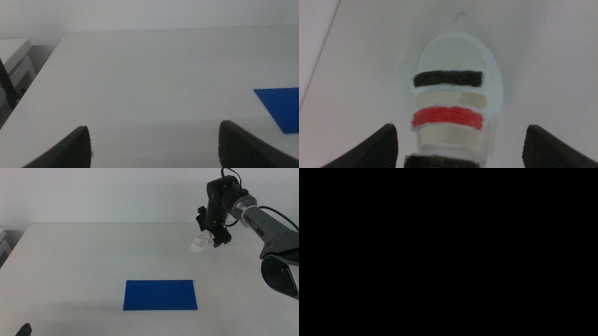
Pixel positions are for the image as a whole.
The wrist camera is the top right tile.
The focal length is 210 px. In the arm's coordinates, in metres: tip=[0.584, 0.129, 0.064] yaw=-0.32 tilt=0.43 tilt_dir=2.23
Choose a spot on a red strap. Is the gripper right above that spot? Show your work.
Red strap: at (448, 116)
Where the gripper would land: (461, 138)
Offset right in the picture ≈ -0.009 m
Offset up in the picture ≈ 0.011 m
Picture right, in the arm's axes = (cos(yaw), sin(yaw)) = (cos(-0.32), sin(-0.32)) = (0.949, -0.315)
Picture up, in the arm's axes = (-sin(yaw), cos(yaw)) = (0.315, 0.949)
Move = offset right · picture right + offset up · picture up = -0.009 · (0.949, -0.315) + 0.011 · (0.315, 0.949) = (-0.005, 0.013) m
Target = tip + move = (0.584, 0.129) + (-0.005, 0.013) = (0.579, 0.142) m
Length of the move = √((-0.005)² + 0.013²) = 0.014 m
Lined up (within 0.02 m)? 0.014 < 0.02, so yes
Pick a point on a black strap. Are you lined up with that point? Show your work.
Black strap: at (448, 78)
Where the gripper would land: (461, 138)
Offset right in the picture ≈ -0.013 m
Offset up in the picture ≈ 0.033 m
Picture right, in the arm's axes = (cos(yaw), sin(yaw)) = (cos(-0.32), sin(-0.32)) = (0.949, -0.315)
Picture up, in the arm's axes = (-sin(yaw), cos(yaw)) = (0.315, 0.949)
Move = offset right · picture right + offset up · picture up = -0.013 · (0.949, -0.315) + 0.033 · (0.315, 0.949) = (-0.002, 0.035) m
Target = tip + move = (0.584, 0.129) + (-0.002, 0.035) = (0.582, 0.164) m
Length of the move = √((-0.002)² + 0.035²) = 0.035 m
Lined up (within 0.02 m)? 0.035 ≥ 0.02, so no
